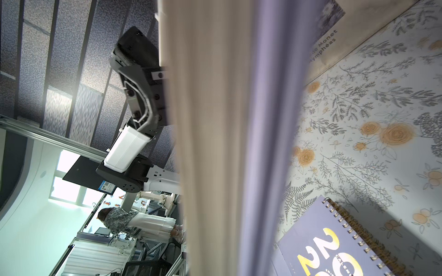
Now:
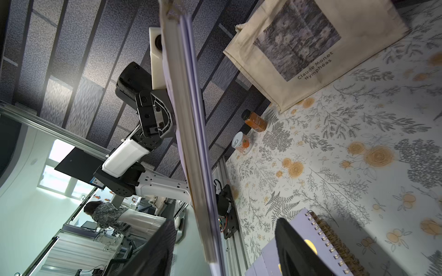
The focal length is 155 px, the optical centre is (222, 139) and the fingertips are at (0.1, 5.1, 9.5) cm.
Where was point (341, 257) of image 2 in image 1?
[367, 244]
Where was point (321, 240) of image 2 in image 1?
[342, 227]
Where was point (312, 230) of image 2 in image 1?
[331, 218]
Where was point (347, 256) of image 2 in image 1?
[371, 242]
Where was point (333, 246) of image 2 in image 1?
[356, 233]
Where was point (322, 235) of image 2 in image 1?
[343, 222]
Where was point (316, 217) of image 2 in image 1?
[334, 204]
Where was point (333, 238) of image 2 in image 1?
[355, 224]
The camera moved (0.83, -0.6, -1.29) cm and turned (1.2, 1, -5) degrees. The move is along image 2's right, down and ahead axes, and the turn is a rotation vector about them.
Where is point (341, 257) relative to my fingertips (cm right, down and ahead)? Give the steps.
Same point in image 1: (367, 244)
Lens distortion: small, but non-square pixels can throw off triangulation
Estimated depth ≈ 22.4 cm
Right of the camera ≈ 17.2 cm
Down from the camera ≈ 16.1 cm
Offset = (right, down, depth) − fingertips = (17.2, 16.1, 22.4) − (0.1, 5.1, 9.5) = (17.1, 11.0, 12.9) cm
Between the fingers? no
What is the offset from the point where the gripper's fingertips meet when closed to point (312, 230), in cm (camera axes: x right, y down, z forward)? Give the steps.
Same point in image 1: (331, 218)
Lens distortion: small
Corrected for the turn = (331, 218) rotated by (-1.2, -1, 5) degrees = (321, 230)
Disparity in x = 321 − 312 = 9 px, too small to triangulate
Estimated depth ≈ 26.7 cm
Right of the camera ≈ 15.4 cm
Down from the camera ≈ 14.8 cm
Offset = (right, down, depth) − fingertips = (15.4, 14.8, 26.7) − (0.1, 5.1, 9.5) = (15.3, 9.7, 17.2) cm
Between the fingers? no
